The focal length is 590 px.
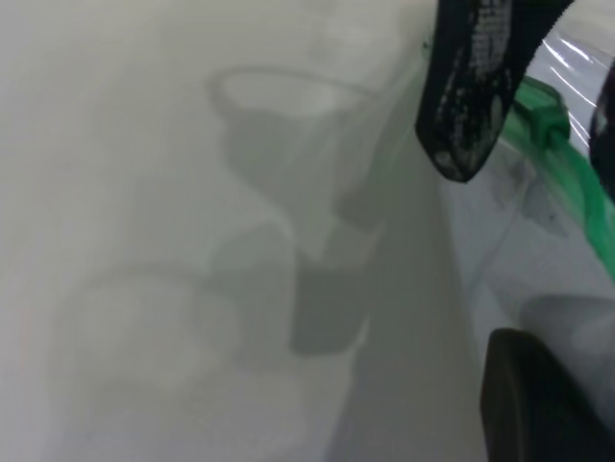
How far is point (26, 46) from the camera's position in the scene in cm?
26.1

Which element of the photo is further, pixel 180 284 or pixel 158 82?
pixel 158 82

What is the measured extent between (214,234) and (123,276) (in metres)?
0.04

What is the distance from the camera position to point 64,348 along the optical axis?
18.1 centimetres

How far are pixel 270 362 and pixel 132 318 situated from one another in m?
0.05

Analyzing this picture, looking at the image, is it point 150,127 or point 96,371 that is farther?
point 150,127

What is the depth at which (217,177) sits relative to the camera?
23.2 centimetres

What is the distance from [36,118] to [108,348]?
108 millimetres

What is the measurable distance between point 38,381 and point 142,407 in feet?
0.10

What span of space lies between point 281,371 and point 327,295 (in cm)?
3.2

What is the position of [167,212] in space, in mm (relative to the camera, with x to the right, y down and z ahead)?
(-54, -10, 218)

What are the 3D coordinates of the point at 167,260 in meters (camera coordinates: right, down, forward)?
(-0.051, 0.008, 0.206)

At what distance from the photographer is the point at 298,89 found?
0.27 metres

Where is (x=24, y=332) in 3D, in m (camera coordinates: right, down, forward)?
(-0.088, 0.029, 0.182)

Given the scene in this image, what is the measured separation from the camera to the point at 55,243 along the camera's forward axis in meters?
0.20

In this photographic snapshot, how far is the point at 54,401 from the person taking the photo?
17.0 cm

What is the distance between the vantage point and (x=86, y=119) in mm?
240

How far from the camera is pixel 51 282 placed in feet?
0.64

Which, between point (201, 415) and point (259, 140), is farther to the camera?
point (259, 140)

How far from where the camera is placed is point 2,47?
10.16 inches

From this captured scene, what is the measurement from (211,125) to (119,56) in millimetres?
59
